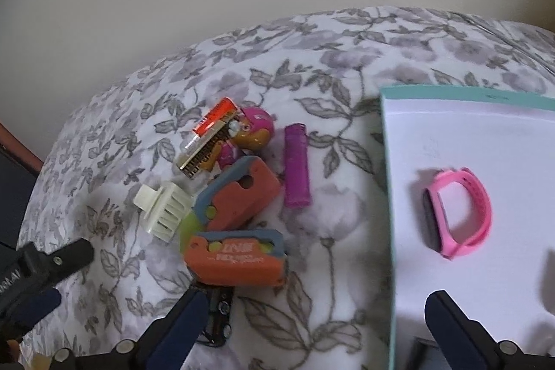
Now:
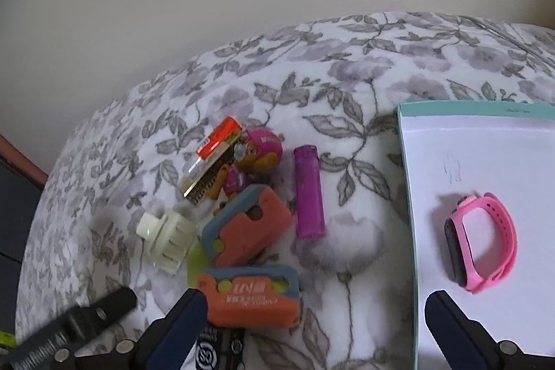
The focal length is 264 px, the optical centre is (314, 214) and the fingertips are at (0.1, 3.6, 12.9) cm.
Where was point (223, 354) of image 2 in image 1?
[211, 314]
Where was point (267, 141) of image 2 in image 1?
[260, 118]
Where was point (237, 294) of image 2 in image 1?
[226, 252]
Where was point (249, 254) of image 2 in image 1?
[240, 219]
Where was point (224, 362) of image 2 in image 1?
[211, 323]
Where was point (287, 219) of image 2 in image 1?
[276, 189]
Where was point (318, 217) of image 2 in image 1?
[304, 187]
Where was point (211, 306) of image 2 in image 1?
[201, 263]
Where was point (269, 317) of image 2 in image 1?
[255, 276]
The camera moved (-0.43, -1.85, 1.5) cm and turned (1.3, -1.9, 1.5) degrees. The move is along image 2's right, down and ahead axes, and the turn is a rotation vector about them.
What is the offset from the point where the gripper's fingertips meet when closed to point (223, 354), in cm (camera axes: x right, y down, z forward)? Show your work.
Same point in image 1: (211, 314)
Lens distortion: too large to triangulate
Estimated depth: about 15.0 cm
Right of the camera: about -6.0 cm
Down from the camera: about 9.4 cm
From the fingertips = (right, down, depth) - fingertips = (-6.0, 9.4, 15.0) - (0.1, 3.6, 12.9) = (-6.1, 5.8, 2.1) cm
Between the fingers? no
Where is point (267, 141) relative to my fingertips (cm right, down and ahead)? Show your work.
Same point in image 1: (260, 118)
Lens distortion: too large to triangulate
Estimated depth: about 20.0 cm
Right of the camera: about -3.7 cm
Down from the camera: about -5.7 cm
From the fingertips = (right, down, depth) - fingertips = (-3.7, -5.7, 20.0) - (0.1, 3.6, 12.9) = (-3.8, -9.3, 7.1) cm
Between the fingers? no
